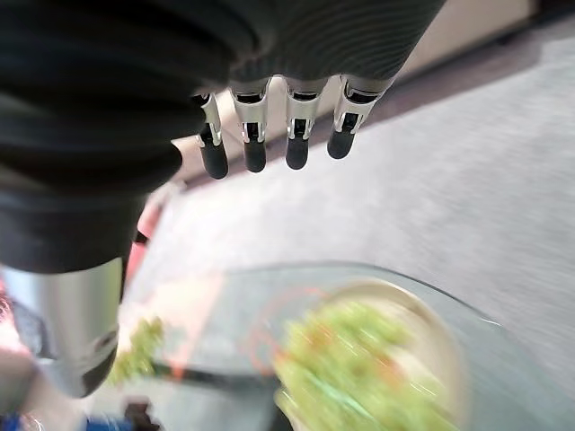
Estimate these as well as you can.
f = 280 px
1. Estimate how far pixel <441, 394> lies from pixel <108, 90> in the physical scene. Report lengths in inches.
12.0
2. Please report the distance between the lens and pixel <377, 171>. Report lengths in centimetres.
97.8
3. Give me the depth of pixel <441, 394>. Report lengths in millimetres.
243
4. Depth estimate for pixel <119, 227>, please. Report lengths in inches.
2.6
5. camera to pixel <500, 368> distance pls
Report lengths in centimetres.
52.5
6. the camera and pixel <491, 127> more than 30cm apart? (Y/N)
Y
